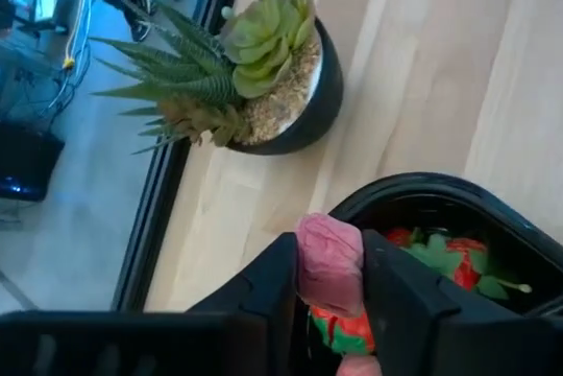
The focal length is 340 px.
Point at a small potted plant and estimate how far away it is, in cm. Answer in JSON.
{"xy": [244, 85], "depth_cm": 20.7}
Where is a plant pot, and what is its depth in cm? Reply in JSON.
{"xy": [314, 121], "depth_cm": 21.2}
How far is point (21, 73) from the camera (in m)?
2.41
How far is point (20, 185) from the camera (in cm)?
224.7
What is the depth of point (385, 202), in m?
0.18
